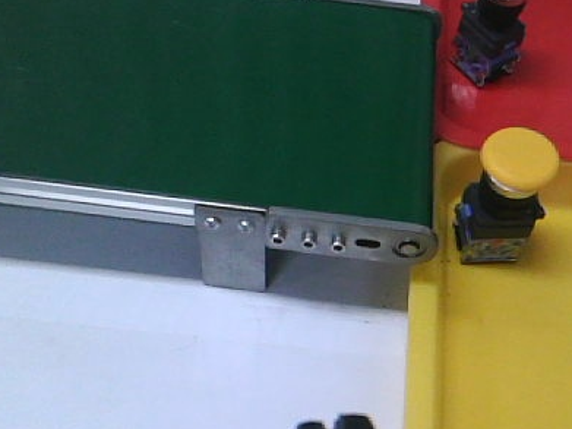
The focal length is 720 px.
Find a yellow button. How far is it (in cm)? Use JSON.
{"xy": [520, 157], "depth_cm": 34.8}
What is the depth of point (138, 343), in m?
0.367
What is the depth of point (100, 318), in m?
0.373
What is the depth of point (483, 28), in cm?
45.2
